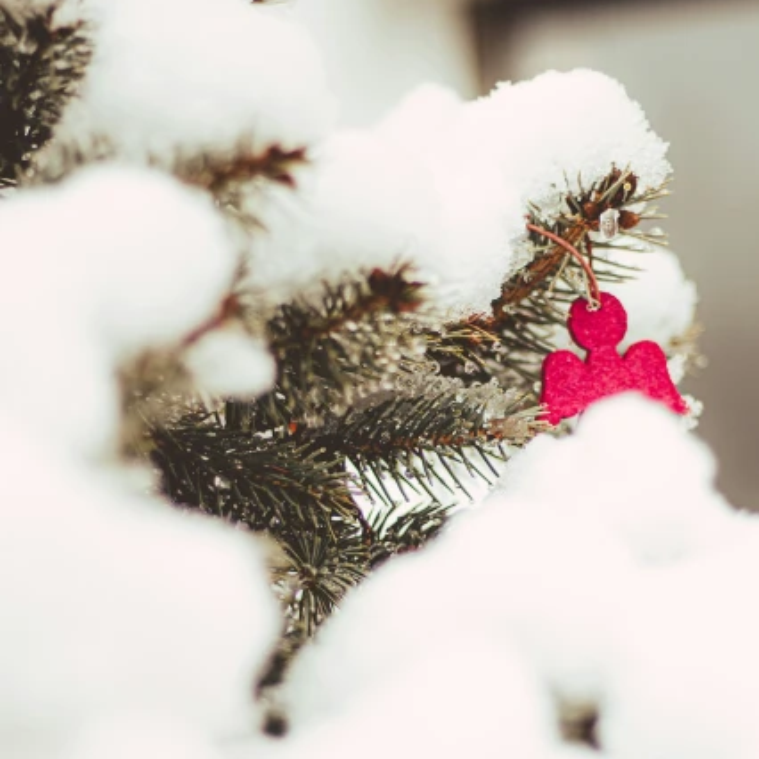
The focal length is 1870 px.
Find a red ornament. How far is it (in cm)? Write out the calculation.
Pixel: (604, 364)
Edge pixels: (544, 366), (667, 362)
Size in the image = √((667 − 544)² + (366 − 362)²) = 123 px
Physical size ≈ 4.9 cm
Distance from the camera = focal length × physical size ÷ size in the image = 1870 × 4.9 ÷ 123 = 74.5 cm
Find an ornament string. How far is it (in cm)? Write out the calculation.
Pixel: (578, 261)
Edge pixels: (531, 221), (599, 307)
Size in the image = √((599 − 531)² + (307 − 221)²) = 110 px
Physical size ≈ 4.4 cm
Distance from the camera = focal length × physical size ÷ size in the image = 1870 × 4.4 ÷ 110 = 74.8 cm
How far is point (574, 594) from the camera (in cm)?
54.3
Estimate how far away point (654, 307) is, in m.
0.809
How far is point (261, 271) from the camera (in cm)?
60.3
